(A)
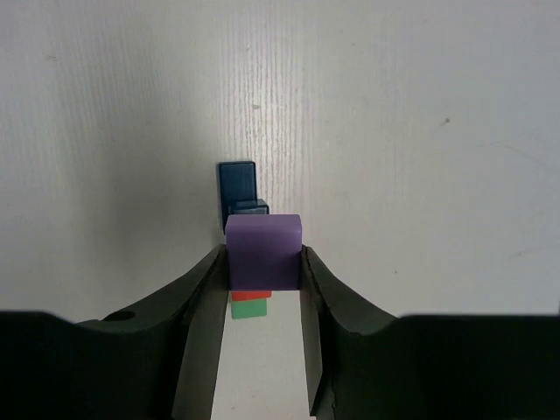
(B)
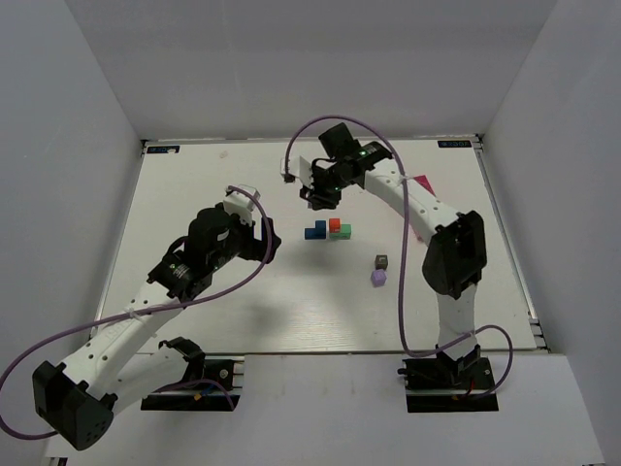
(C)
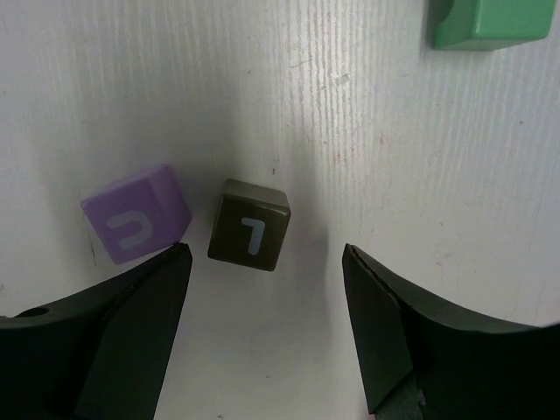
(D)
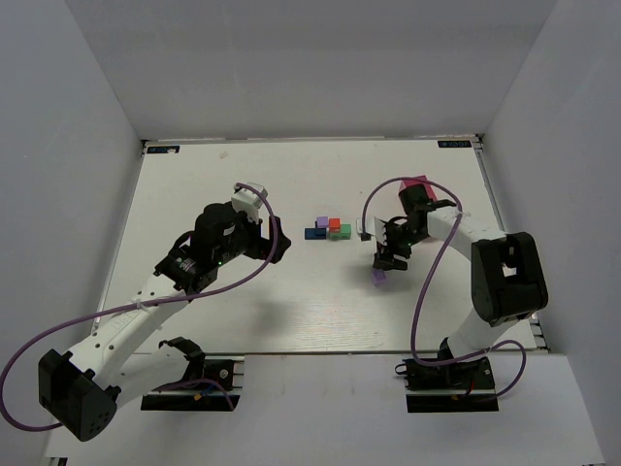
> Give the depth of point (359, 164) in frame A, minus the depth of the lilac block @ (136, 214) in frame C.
180 millimeters
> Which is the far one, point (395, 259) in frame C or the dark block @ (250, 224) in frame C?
point (395, 259) in frame C
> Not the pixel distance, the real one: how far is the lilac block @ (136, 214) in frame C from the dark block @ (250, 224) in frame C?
44 millimeters
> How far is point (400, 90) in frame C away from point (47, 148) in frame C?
159 millimeters
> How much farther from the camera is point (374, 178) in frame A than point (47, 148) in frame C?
166 millimeters
